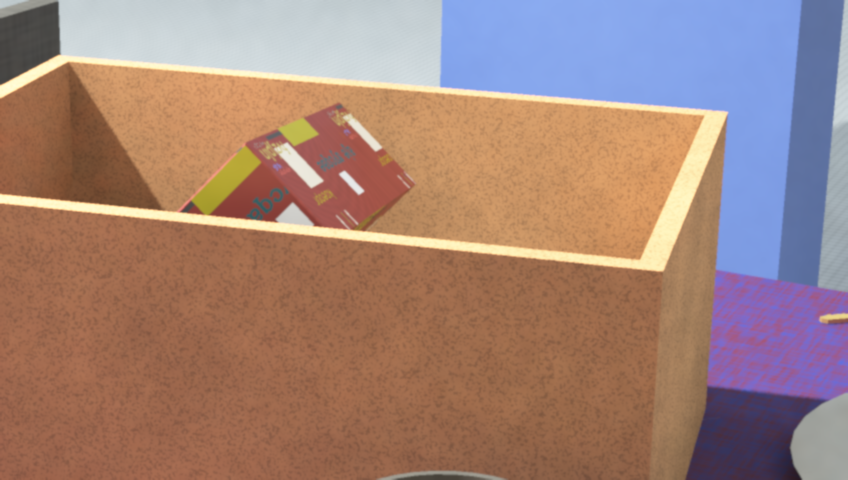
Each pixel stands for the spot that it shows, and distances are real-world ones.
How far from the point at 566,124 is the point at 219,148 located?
198 millimetres

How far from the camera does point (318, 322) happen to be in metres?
0.82

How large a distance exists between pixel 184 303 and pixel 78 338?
5.5cm

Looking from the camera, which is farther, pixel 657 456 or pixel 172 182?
pixel 172 182

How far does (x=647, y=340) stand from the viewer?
2.591 feet

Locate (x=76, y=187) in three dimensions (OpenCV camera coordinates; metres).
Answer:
(-0.200, -0.030, 1.115)

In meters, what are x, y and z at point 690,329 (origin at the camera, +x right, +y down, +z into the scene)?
(0.128, 0.043, 0.930)

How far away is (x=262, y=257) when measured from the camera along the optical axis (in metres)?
0.82

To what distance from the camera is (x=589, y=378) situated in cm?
80.1

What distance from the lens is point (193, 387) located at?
0.85 m

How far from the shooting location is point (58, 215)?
83.9 centimetres

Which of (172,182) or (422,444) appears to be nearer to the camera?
(422,444)

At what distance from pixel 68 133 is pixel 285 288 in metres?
0.32

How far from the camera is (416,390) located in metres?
0.82

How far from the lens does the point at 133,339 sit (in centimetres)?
84.9

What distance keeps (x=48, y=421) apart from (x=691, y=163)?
325 millimetres

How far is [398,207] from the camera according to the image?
3.508 feet

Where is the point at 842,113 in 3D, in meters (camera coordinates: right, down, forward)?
(0.894, -0.270, 4.134)

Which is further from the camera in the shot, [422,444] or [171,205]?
[171,205]

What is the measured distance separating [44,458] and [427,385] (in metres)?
0.19

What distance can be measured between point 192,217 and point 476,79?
1.90 meters
